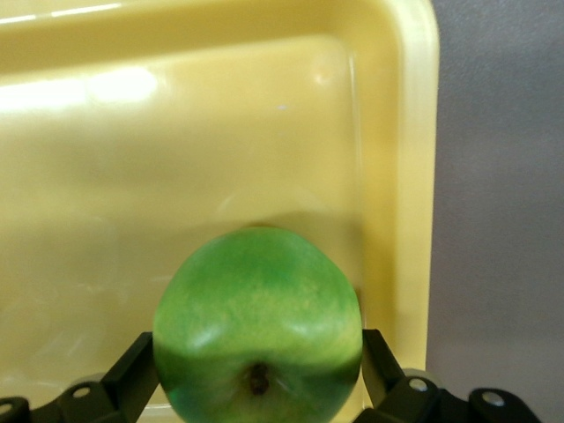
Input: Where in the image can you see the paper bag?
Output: can't see any paper bag
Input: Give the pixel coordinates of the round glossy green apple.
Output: x=256, y=325
